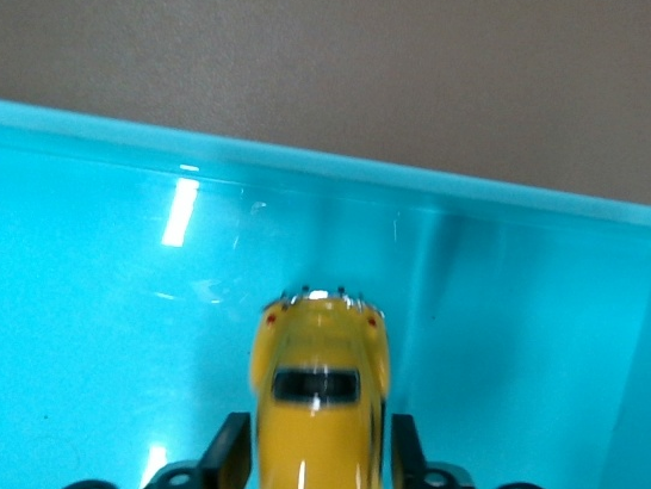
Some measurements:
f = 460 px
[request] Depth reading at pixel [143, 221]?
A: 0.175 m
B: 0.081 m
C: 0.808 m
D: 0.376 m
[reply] A
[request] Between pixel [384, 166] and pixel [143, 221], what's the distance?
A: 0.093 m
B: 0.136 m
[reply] A
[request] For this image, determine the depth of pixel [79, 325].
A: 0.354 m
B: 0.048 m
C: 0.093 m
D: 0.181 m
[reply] D
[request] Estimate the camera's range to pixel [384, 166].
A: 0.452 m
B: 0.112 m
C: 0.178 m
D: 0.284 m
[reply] C
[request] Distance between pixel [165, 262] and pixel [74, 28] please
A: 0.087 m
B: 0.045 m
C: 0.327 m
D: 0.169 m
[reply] A
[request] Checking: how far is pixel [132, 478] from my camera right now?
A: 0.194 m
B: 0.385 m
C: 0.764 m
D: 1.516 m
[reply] A
